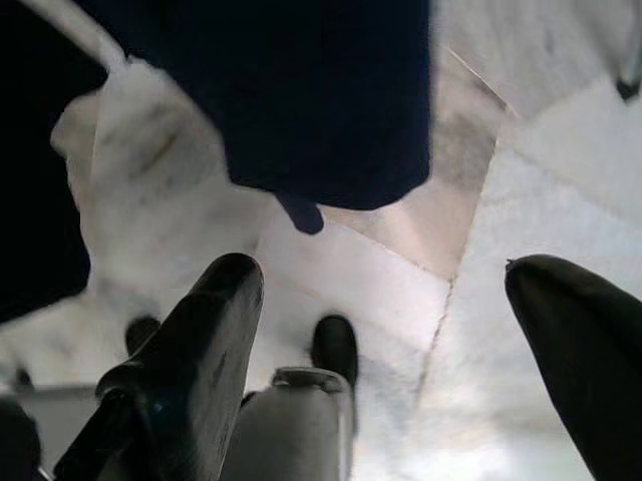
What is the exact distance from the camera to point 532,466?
58.1 cm

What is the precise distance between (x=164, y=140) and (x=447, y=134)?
1.474 feet

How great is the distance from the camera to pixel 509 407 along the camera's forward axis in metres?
0.587

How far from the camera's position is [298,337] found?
0.620m

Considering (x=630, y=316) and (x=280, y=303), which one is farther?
(x=280, y=303)

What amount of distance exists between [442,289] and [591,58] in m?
0.410

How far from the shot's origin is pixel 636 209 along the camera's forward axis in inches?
23.20

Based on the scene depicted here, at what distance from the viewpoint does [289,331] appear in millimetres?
622

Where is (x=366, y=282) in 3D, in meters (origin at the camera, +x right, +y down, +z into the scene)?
(0.071, 0.072, 0.614)

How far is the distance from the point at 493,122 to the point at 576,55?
158mm

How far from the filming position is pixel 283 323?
62.3 centimetres

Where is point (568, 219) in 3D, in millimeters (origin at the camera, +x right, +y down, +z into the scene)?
(368, -21, 597)

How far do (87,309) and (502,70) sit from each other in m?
0.752

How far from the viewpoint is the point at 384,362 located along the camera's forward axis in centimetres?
60.6

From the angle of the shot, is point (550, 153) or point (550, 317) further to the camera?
point (550, 153)

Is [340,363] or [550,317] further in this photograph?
[340,363]

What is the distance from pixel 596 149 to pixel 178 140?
642 millimetres

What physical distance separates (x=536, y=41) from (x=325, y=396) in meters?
0.612

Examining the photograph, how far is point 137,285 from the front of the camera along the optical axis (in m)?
0.648

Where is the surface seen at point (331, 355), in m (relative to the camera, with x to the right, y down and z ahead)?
(0.017, 0.171, 0.573)

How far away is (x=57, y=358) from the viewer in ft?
2.153
